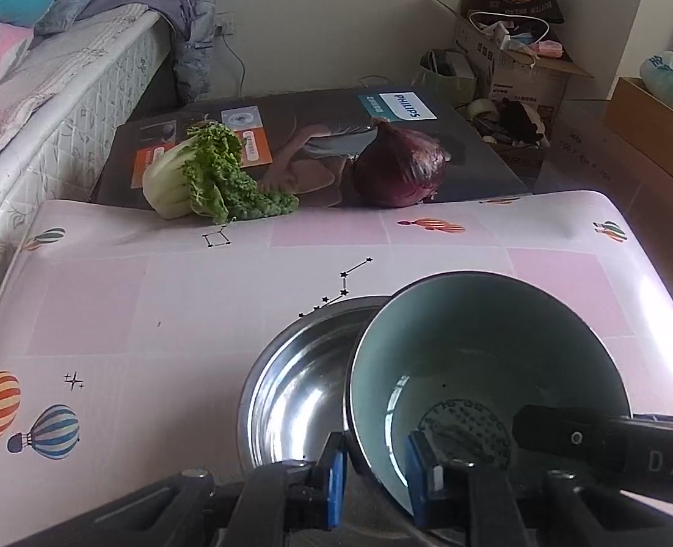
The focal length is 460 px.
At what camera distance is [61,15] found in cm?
86.2

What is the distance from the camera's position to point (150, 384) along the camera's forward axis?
0.892 ft

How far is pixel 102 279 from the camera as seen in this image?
1.099ft

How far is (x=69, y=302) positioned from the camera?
1.050 ft

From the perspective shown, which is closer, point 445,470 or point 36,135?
point 445,470

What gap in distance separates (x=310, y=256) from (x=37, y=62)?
2.678 ft

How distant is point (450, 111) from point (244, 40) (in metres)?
1.112

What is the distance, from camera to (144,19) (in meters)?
0.930

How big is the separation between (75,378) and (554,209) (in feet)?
1.440

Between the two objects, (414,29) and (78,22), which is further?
(414,29)

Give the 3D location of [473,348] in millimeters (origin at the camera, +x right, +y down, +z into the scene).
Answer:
(57, 31, 183)

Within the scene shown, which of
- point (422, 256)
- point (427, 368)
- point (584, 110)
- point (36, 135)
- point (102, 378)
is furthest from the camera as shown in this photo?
point (584, 110)

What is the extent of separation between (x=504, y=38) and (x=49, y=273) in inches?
51.32

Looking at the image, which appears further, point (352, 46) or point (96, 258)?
point (352, 46)

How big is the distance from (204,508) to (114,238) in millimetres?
369

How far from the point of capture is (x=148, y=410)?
0.850 ft

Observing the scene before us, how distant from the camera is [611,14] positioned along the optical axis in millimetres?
976

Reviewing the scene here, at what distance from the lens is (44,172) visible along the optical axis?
0.563 metres

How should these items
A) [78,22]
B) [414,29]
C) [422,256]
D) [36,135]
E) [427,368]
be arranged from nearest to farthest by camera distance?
[427,368], [422,256], [36,135], [78,22], [414,29]

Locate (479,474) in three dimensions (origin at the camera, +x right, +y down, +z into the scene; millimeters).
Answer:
(31, 43, 88)

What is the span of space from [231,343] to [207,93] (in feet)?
4.606

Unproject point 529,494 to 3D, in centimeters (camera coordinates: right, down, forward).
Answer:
(4.0, 4.6, 8.1)

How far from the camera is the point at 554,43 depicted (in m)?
1.156
